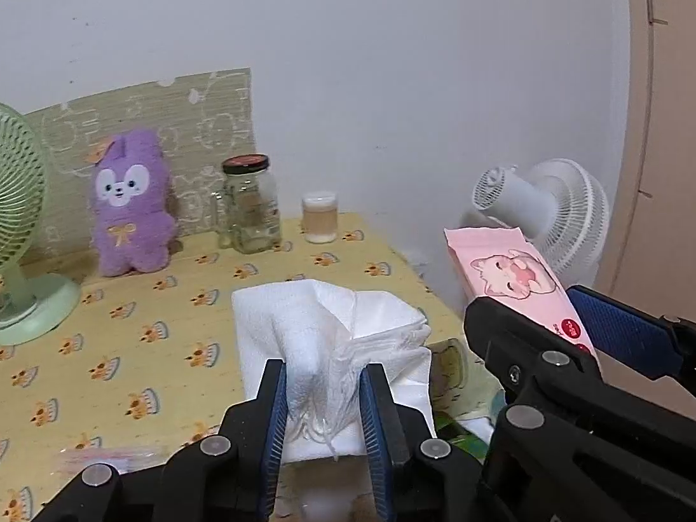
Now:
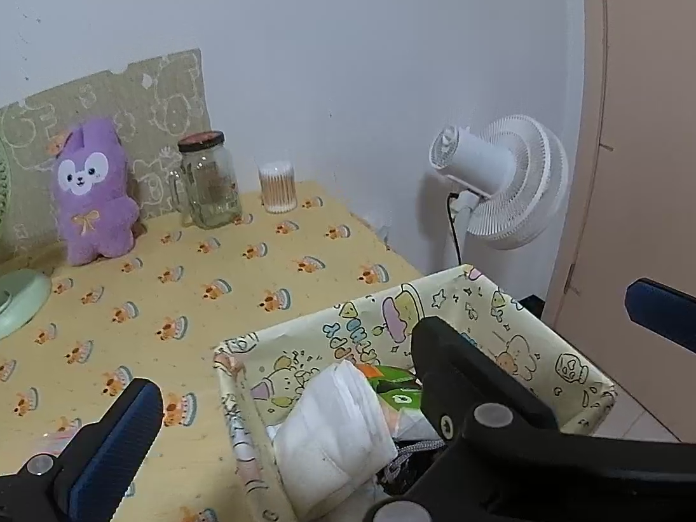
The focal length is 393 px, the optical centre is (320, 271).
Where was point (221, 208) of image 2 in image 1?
[260, 233]
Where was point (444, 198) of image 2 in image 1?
hidden
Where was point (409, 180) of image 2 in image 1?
[450, 219]
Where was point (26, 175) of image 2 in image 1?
[63, 179]
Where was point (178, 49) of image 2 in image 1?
[227, 67]
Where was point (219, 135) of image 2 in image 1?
[264, 160]
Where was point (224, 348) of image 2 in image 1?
hidden
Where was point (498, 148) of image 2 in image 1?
[541, 191]
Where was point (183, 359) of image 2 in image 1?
[213, 388]
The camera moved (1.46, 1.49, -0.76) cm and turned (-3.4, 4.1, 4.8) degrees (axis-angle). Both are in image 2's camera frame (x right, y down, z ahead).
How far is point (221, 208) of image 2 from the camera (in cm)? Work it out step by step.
In image 1: (260, 233)
Lens distortion: small
Without the rotation = (260, 233) rotated by (3.4, -4.1, -4.8) degrees = (226, 215)
Disparity in y = 215 - 208 = 7 px, too small to triangulate
Depth ≈ 58.7 cm
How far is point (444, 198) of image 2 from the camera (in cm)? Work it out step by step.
In image 1: hidden, so can't triangulate
Depth ≈ 91.4 cm
